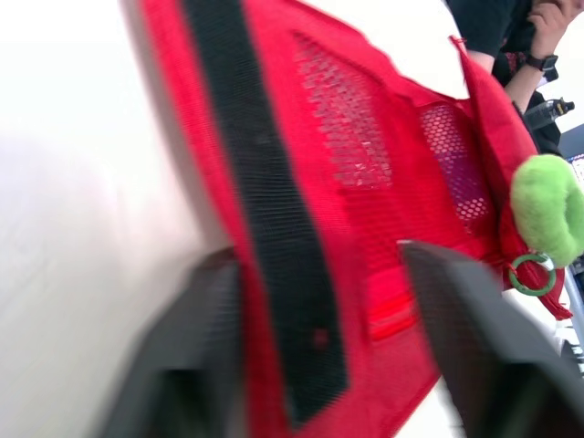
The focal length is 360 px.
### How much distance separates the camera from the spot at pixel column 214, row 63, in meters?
That's 0.099 m.

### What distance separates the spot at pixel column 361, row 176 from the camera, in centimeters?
Estimated at 14.1 cm.

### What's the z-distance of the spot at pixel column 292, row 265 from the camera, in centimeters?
Somewhere near 9.4 cm.

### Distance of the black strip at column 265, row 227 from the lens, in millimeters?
Close to 93 mm.

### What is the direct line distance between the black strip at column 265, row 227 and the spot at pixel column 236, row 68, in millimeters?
47 mm or so.

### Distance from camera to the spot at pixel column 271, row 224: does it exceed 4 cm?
Yes.

